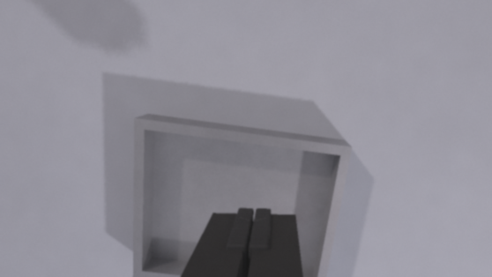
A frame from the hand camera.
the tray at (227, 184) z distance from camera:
18.2 centimeters
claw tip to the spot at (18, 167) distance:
13.8 centimeters
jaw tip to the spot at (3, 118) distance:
14.3 centimeters
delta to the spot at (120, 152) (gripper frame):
left: 7.1 centimeters / up: 1.6 centimeters / forward: 6.0 centimeters
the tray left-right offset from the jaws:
left: 1.8 centimeters
